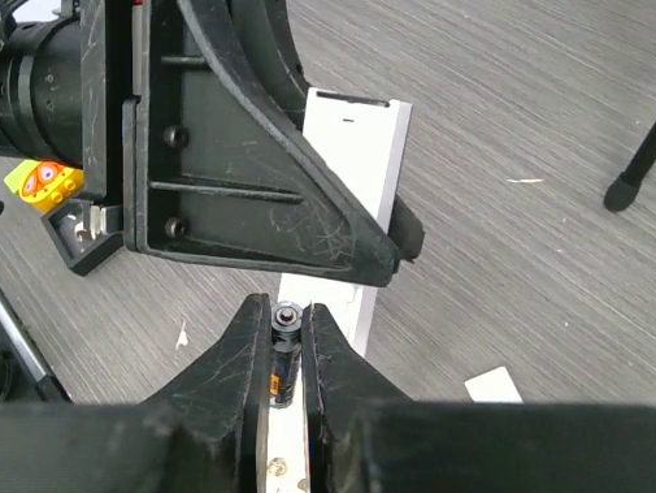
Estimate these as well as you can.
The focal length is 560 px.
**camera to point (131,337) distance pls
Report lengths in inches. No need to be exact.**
approx. 18 inches

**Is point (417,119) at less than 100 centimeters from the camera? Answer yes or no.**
yes

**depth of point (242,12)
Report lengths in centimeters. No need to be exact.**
approx. 20 centimeters

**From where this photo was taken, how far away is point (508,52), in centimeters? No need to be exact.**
approx. 49 centimeters

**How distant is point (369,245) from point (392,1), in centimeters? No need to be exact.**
approx. 44 centimeters

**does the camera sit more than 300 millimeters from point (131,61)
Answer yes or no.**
no

